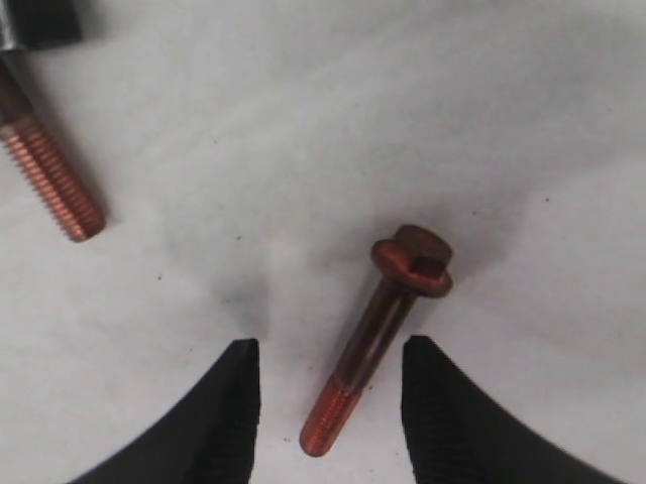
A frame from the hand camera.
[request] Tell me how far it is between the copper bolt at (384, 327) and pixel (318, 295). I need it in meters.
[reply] 0.019
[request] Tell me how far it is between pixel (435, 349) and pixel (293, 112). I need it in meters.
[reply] 0.062
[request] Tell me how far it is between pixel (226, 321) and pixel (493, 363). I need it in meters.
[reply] 0.077
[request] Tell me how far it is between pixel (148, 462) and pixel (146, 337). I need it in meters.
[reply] 0.070
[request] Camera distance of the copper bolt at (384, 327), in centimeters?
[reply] 12.6
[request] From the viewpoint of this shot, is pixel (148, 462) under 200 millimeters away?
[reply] yep
